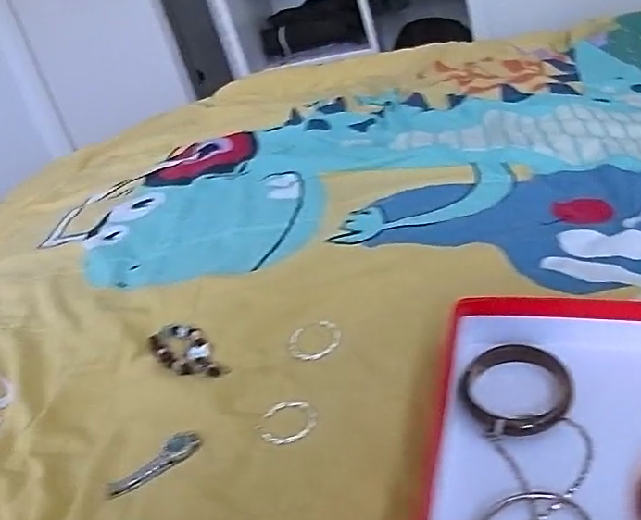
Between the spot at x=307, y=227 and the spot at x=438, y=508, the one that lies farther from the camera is the spot at x=307, y=227.
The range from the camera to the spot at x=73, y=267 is seventy centimetres.
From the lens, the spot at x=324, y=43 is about one hundred seventy centimetres away.
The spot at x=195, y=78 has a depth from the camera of one hundred ninety-eight centimetres.
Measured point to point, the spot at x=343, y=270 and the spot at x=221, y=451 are twenty-one centimetres apart.
